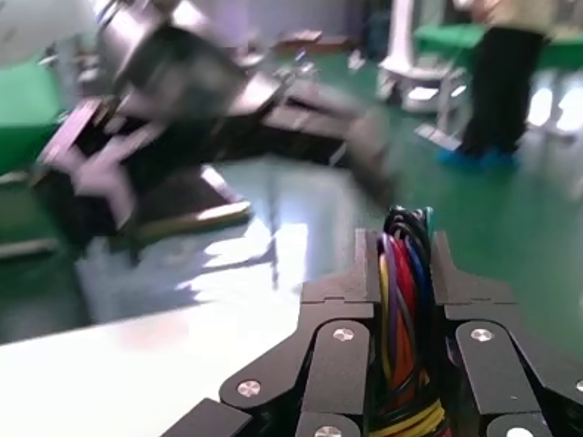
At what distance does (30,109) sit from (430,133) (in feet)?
8.709

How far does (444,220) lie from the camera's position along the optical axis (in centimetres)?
284.5

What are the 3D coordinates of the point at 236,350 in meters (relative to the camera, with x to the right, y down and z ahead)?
(-0.082, 0.205, 1.003)

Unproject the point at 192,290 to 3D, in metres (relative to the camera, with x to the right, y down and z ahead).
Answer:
(-0.273, 0.203, 1.850)

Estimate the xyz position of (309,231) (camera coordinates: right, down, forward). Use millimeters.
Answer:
(83, 55, 2777)

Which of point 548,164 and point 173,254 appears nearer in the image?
point 173,254

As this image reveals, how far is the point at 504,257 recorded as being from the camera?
2526 mm

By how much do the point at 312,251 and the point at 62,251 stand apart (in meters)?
1.042

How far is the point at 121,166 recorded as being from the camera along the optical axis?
0.337m

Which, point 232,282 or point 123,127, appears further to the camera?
point 232,282

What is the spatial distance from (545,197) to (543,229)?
356mm

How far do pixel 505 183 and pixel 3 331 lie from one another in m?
2.336

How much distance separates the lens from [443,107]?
3654 millimetres

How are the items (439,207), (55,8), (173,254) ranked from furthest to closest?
1. (439,207)
2. (173,254)
3. (55,8)

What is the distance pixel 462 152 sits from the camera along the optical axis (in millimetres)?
3424

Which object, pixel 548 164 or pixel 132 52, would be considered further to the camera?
pixel 548 164

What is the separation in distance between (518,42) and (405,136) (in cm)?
96.6

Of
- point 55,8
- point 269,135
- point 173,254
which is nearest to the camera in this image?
point 269,135

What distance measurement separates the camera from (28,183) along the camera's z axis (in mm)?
3467

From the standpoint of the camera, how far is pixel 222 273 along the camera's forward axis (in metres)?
1.878

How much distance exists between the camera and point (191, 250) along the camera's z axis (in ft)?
6.000

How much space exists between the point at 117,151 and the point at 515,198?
2.937 meters

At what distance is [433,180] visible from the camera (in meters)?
3.264
